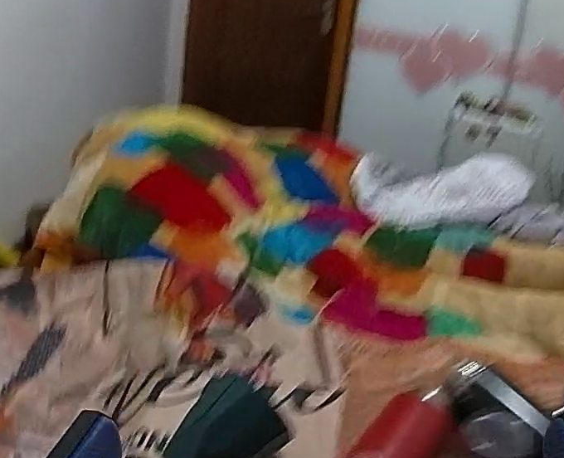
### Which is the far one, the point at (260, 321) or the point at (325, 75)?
point at (325, 75)

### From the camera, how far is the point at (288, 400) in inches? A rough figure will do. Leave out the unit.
18

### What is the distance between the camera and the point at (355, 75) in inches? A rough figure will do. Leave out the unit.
86

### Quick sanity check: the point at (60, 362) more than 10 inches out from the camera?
Yes

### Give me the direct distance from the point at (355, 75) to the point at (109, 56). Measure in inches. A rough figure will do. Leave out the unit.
45

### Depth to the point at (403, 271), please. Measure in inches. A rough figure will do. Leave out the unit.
34

